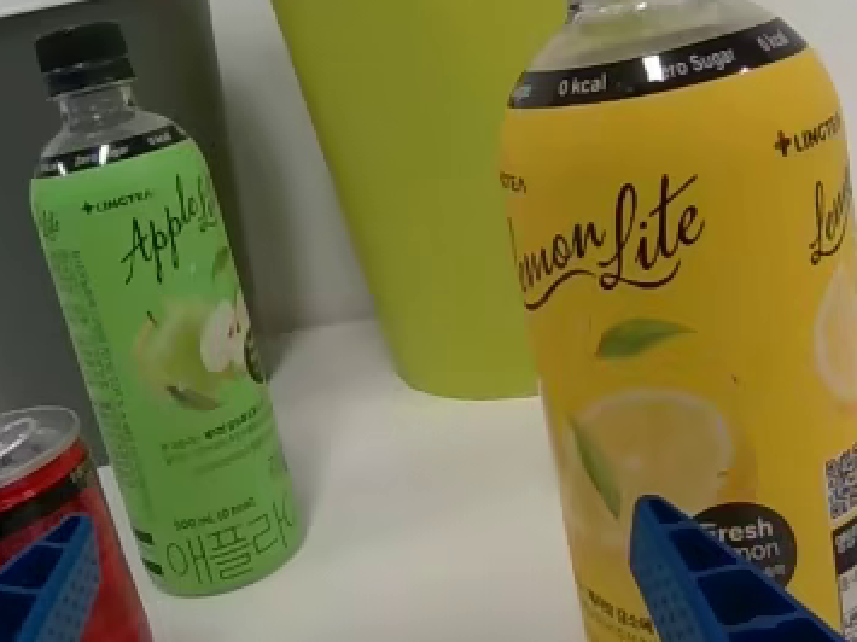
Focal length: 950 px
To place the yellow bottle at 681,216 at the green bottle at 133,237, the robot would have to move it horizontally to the left in the image.
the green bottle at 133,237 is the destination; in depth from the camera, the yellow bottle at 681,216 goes farther
